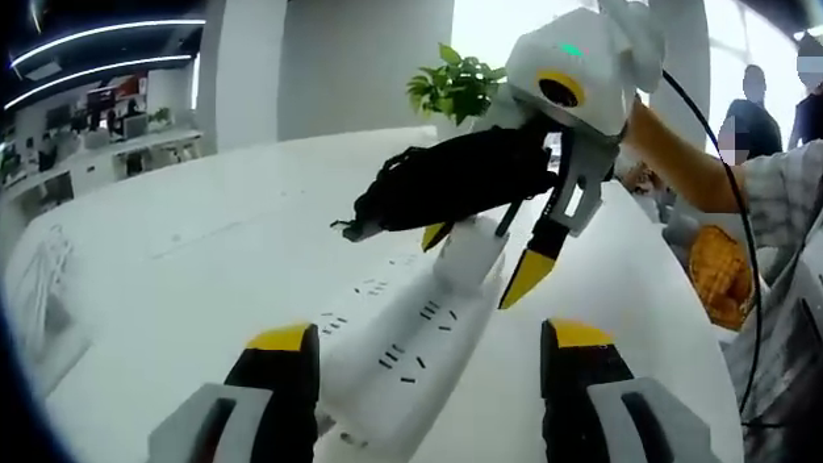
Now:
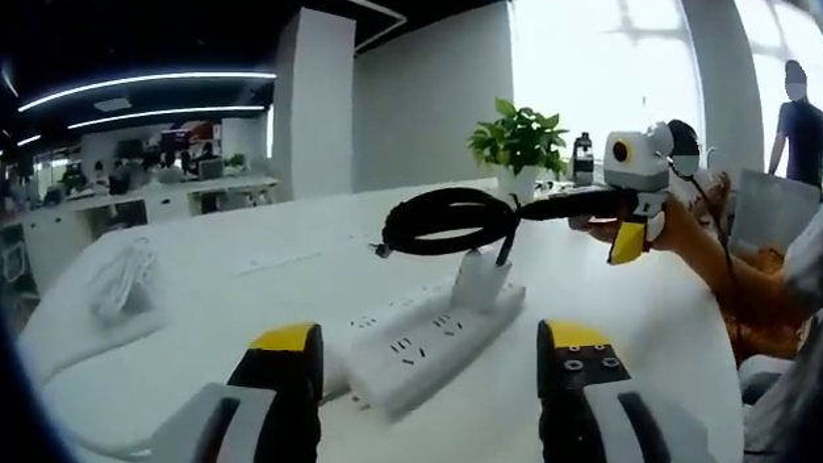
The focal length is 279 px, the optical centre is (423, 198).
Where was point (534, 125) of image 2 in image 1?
[479, 75]
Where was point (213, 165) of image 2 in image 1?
[138, 121]
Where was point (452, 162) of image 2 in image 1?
[386, 109]
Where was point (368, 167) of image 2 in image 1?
[295, 115]
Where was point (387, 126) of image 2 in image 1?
[316, 72]
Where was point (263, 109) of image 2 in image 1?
[190, 58]
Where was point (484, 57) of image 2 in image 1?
[425, 5]
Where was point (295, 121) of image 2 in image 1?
[221, 69]
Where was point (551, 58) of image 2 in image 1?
[496, 13]
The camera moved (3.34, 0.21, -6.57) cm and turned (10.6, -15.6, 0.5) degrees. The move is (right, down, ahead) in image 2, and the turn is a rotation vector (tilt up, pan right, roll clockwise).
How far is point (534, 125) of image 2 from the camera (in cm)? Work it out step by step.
Same point in image 1: (479, 75)
Lens distortion: too large to triangulate
Estimated depth ≈ 91.2 cm
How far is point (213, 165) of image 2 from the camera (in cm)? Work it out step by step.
Same point in image 1: (138, 121)
Lens distortion: too large to triangulate
Estimated depth ≈ 320.1 cm
